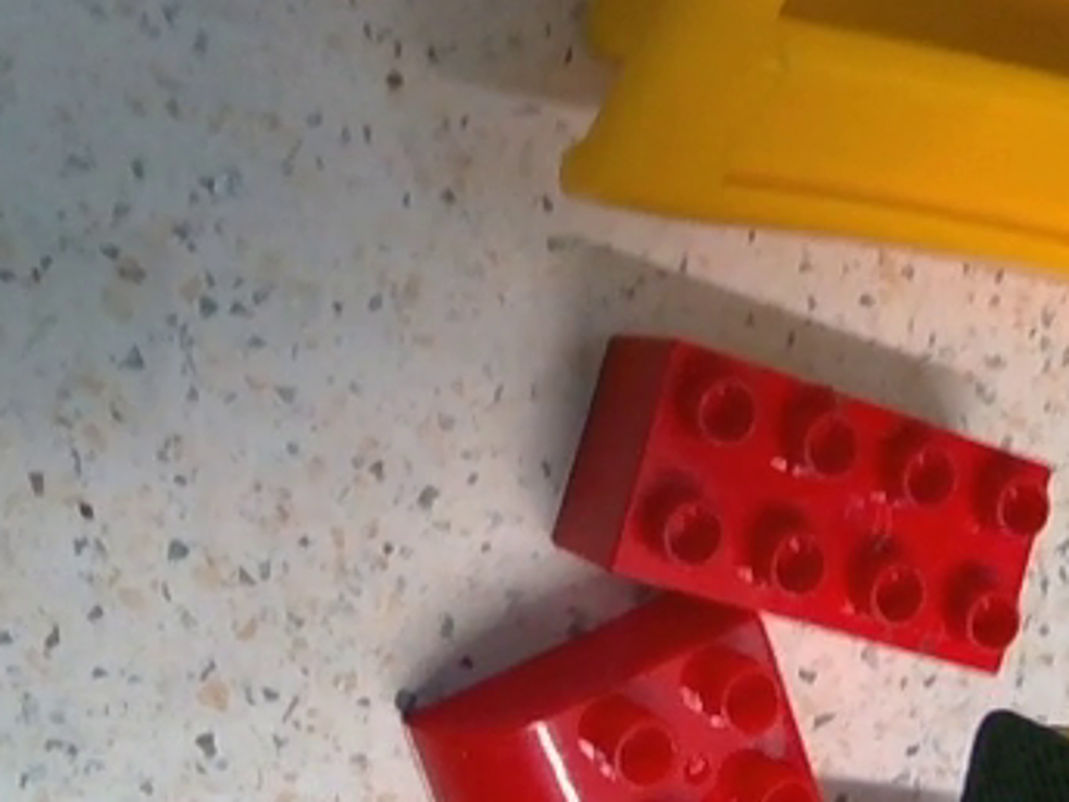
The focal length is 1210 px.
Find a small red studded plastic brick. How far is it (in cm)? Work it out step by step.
Pixel: (738, 483)
Edge pixels: (584, 439), (1025, 571)
Span in pixels = √((1025 - 584)² + (571 - 439)²) = 460 px
Physical span ≈ 6.6 cm
Distance from the camera = focal length × physical span / span in pixels = 1210 × 6.6 / 460 = 17.4 cm
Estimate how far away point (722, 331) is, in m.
0.179
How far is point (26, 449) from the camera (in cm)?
15.4
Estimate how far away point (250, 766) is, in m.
0.162
